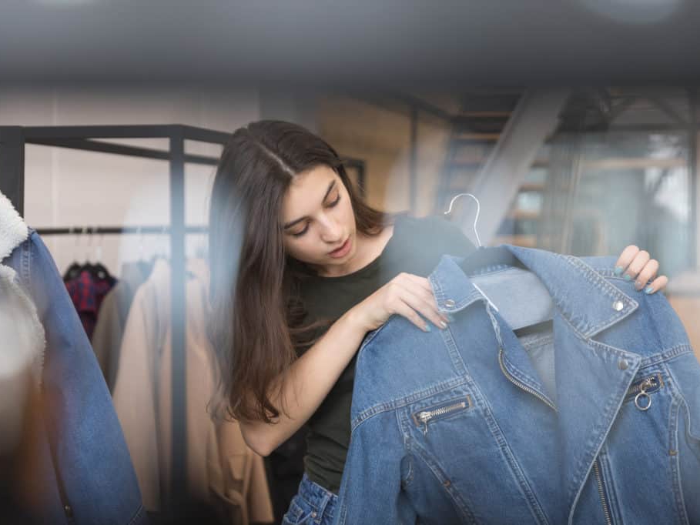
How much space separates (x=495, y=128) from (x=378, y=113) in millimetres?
391

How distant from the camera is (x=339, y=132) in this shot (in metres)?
2.21

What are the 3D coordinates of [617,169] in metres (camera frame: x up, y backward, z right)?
(0.35, -2.36, 1.01)

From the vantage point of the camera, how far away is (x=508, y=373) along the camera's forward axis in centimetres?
83

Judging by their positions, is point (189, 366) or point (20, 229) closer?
point (20, 229)

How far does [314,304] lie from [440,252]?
244 mm

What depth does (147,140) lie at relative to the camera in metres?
2.56

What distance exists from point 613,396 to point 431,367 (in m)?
0.24

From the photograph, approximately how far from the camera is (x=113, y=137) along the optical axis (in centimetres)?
122

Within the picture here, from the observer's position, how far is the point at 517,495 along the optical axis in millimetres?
820

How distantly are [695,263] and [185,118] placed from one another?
6.89 feet

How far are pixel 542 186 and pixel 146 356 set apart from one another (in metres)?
1.51

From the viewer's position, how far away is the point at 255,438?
1.06 m

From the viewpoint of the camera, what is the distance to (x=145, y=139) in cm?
260

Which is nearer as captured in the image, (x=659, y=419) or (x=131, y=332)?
(x=659, y=419)

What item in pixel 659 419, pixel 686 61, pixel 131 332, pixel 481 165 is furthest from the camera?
pixel 481 165

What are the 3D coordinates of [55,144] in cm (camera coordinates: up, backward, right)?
(24, -130, -61)

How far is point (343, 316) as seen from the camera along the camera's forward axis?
957 millimetres

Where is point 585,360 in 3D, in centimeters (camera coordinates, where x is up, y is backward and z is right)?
(-13, -81, 31)

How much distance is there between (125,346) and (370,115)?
1.06 meters

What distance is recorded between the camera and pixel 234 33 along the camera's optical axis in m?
0.53

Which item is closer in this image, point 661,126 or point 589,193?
point 661,126

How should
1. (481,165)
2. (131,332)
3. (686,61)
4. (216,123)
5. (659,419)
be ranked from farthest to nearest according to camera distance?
(481,165) > (131,332) > (216,123) > (659,419) > (686,61)
